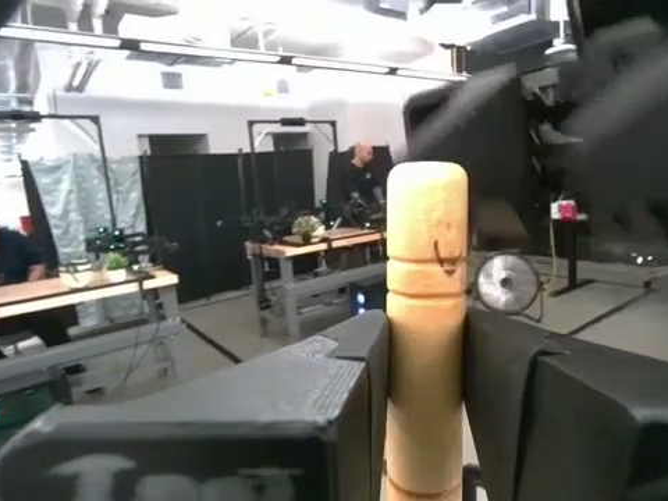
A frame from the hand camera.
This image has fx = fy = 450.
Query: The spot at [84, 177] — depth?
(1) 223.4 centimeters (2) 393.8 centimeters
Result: 2
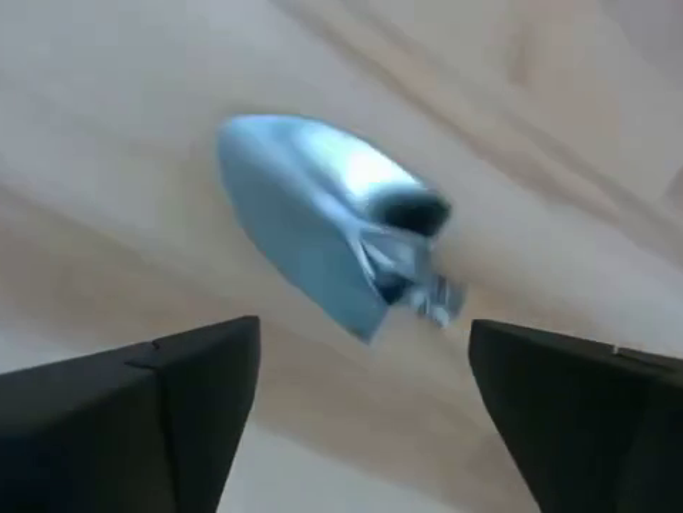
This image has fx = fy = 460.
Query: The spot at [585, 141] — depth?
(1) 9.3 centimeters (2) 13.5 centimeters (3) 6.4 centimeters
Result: 2
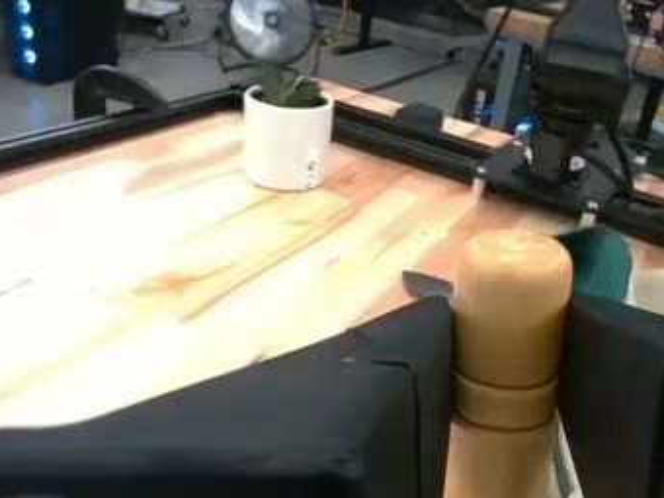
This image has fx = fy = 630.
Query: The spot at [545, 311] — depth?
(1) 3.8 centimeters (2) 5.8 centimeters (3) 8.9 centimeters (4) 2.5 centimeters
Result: 3
